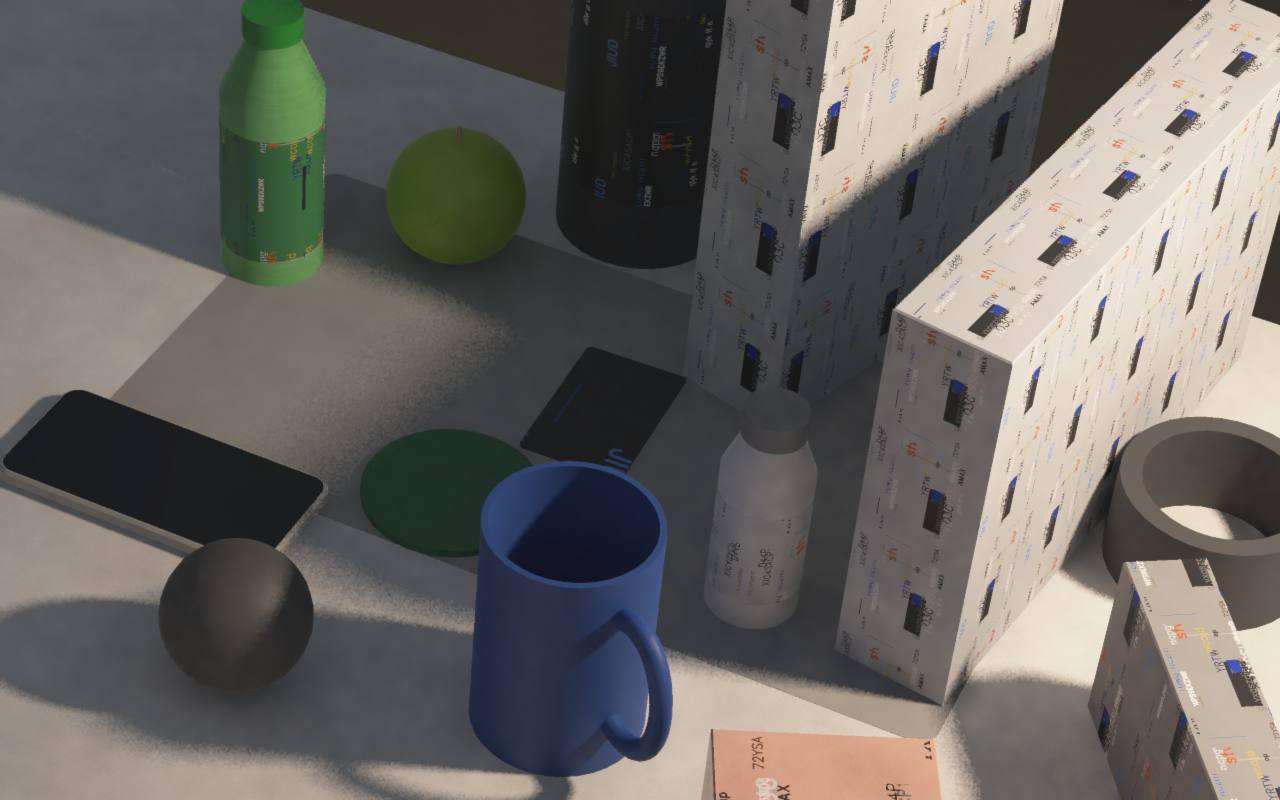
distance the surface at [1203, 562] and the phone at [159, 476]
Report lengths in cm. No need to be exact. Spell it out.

forty-eight centimetres

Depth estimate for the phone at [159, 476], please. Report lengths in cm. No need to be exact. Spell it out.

one hundred forty-three centimetres

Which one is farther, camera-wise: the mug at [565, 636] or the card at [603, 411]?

the card

